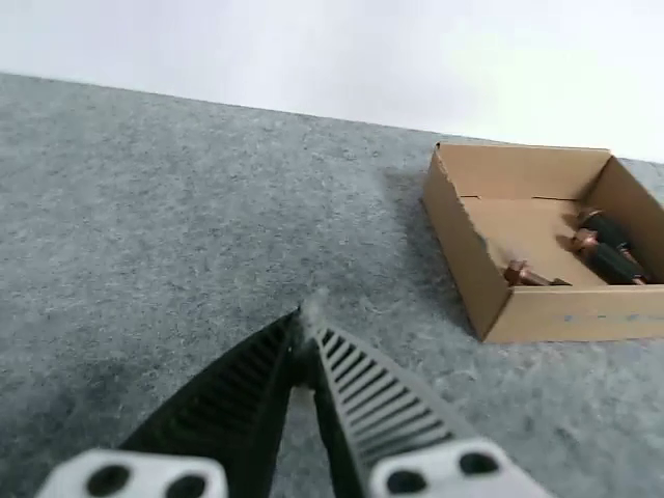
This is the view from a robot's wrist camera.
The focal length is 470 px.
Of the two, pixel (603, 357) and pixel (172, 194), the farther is pixel (172, 194).
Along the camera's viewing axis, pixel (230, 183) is 0.378 m out.
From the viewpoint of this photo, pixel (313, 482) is 0.222 m away.
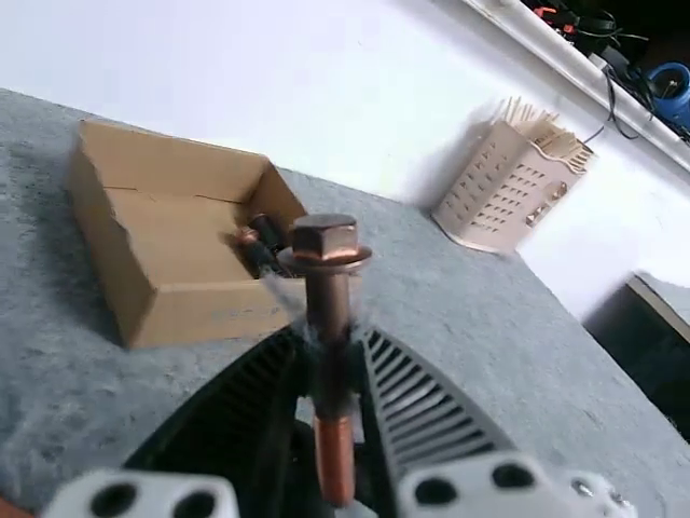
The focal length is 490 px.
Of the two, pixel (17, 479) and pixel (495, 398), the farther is pixel (495, 398).
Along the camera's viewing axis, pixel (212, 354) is 0.294 m out.
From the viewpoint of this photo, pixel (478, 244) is 0.672 m away.
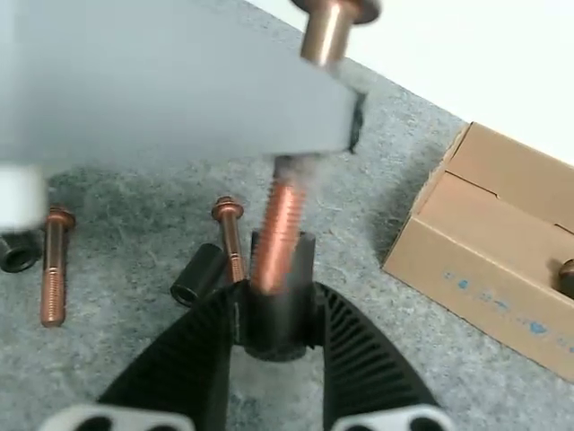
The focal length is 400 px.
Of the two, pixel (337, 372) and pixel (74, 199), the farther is pixel (74, 199).
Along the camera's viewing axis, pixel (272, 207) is 0.108 m out.
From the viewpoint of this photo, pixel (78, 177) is 0.270 m away.
